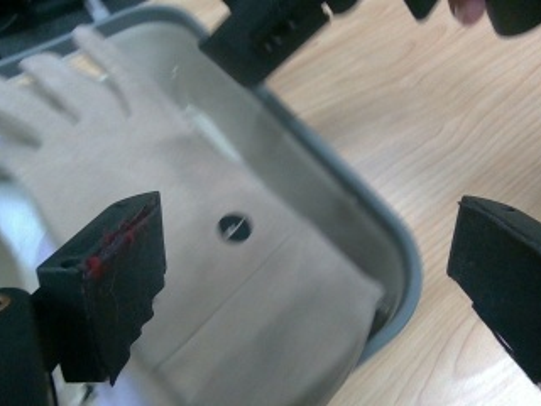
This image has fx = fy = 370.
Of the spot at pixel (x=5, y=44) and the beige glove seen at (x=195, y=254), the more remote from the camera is the spot at pixel (x=5, y=44).
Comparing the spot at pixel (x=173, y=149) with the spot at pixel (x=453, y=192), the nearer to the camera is the spot at pixel (x=173, y=149).
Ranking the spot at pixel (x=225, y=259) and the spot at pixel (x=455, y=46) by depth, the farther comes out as the spot at pixel (x=455, y=46).
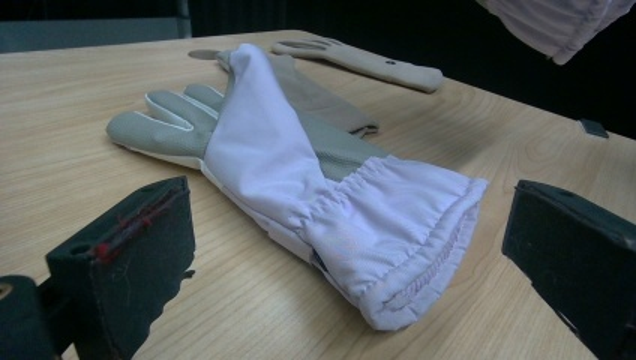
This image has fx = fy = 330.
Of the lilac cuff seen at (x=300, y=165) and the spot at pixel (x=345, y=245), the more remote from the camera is the lilac cuff seen at (x=300, y=165).
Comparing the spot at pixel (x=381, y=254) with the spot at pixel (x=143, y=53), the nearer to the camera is the spot at pixel (x=381, y=254).
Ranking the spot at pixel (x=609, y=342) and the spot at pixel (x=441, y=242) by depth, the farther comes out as the spot at pixel (x=441, y=242).
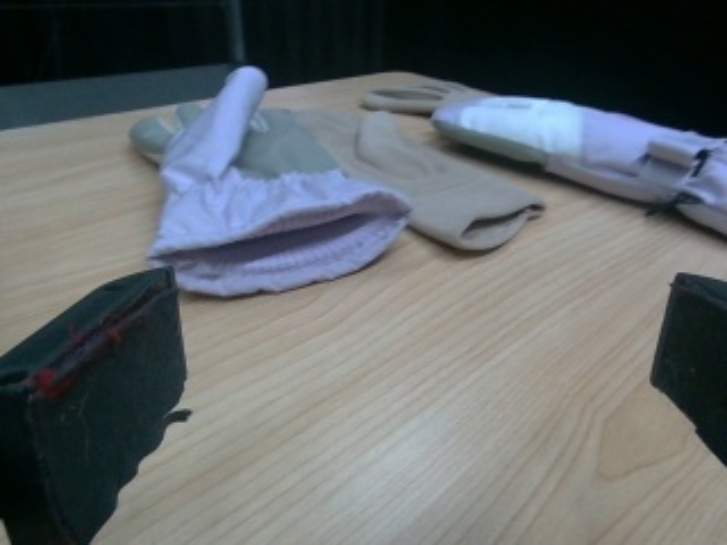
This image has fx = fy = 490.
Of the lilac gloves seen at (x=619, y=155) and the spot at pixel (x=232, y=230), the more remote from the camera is the lilac gloves seen at (x=619, y=155).
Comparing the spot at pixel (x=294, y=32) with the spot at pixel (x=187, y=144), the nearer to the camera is the spot at pixel (x=187, y=144).
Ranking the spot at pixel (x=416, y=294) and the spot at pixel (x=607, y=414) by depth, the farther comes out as the spot at pixel (x=416, y=294).
